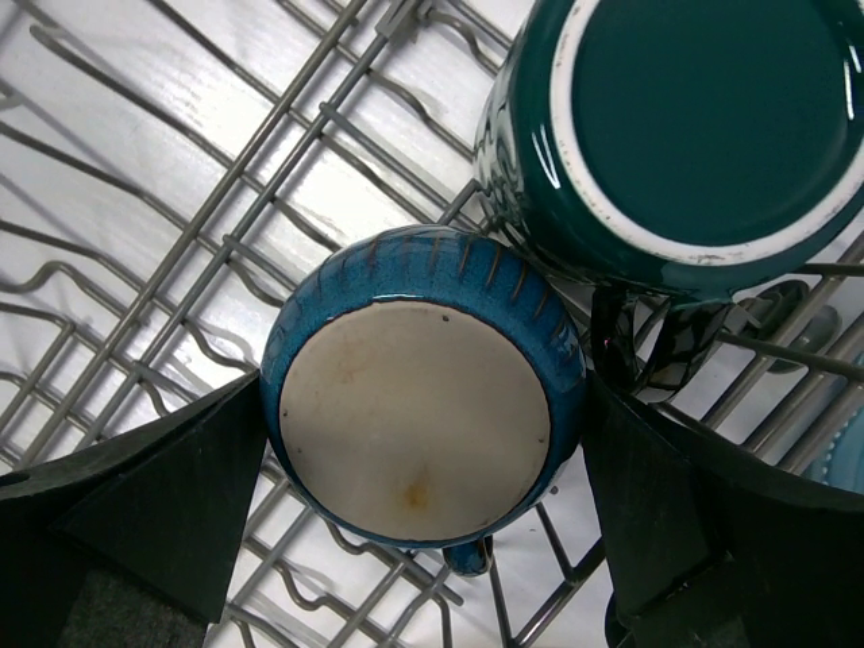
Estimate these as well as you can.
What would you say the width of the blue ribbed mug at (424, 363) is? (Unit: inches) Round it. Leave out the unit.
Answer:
3
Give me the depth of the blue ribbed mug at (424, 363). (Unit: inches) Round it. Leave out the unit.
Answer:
4
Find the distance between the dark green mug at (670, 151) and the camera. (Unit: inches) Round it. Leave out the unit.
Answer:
4
